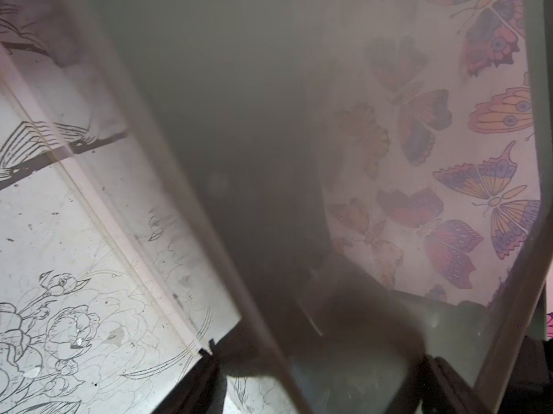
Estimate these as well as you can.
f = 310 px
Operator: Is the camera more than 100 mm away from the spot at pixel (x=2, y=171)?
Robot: yep
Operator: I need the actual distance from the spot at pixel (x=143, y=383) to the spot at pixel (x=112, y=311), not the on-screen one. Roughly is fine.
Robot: Looks like 58 mm.
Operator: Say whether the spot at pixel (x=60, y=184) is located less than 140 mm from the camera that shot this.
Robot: nope
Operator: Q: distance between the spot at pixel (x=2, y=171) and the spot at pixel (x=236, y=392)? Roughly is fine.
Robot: My estimate is 228 mm.
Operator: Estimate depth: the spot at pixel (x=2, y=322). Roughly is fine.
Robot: That's 200 mm.
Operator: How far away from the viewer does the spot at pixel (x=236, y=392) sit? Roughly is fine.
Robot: Around 289 mm.
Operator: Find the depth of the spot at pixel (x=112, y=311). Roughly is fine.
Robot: 229 mm.
